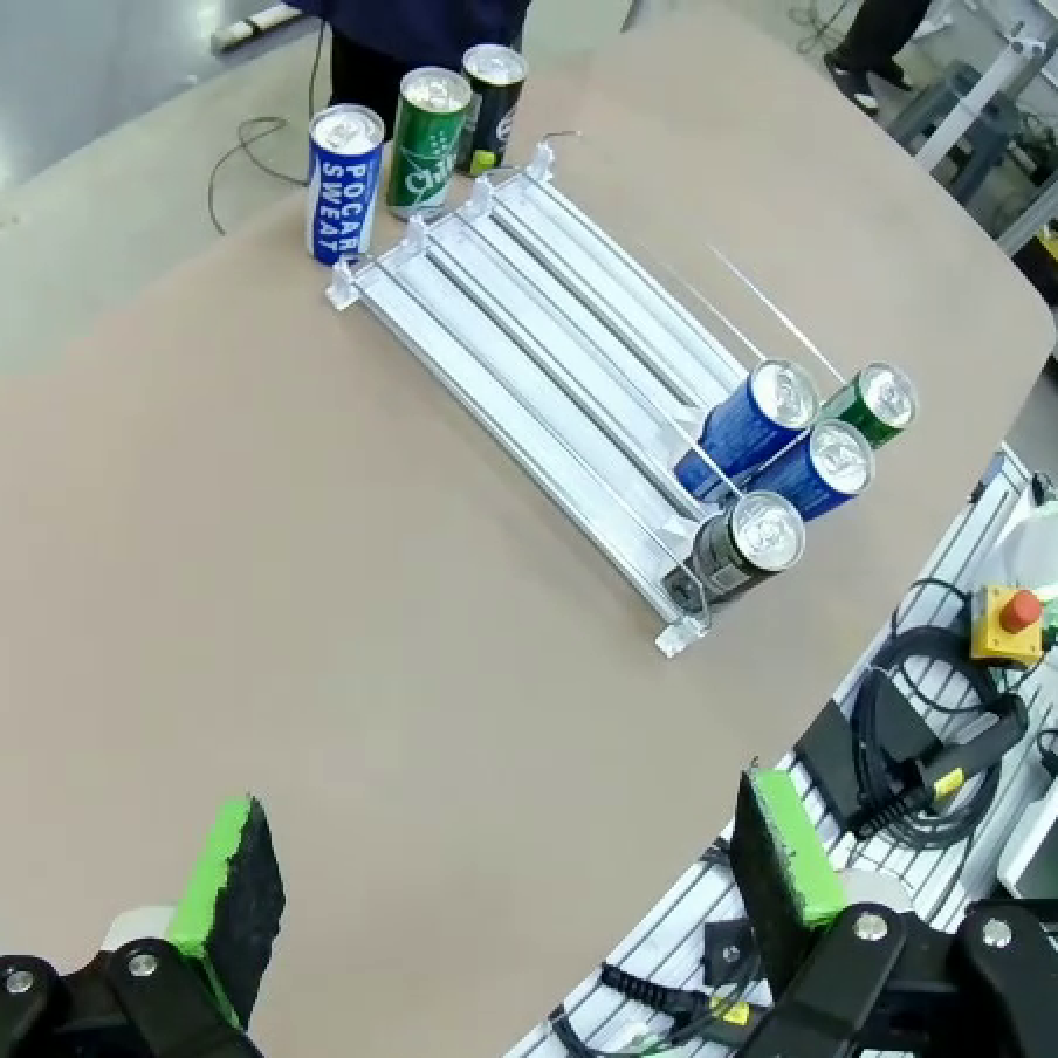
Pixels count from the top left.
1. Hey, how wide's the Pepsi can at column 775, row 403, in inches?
1.9 in.
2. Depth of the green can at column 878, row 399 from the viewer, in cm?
52.2 cm.
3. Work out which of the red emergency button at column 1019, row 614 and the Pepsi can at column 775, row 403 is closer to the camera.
The Pepsi can.
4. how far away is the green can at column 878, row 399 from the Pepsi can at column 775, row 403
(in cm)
9.1 cm.
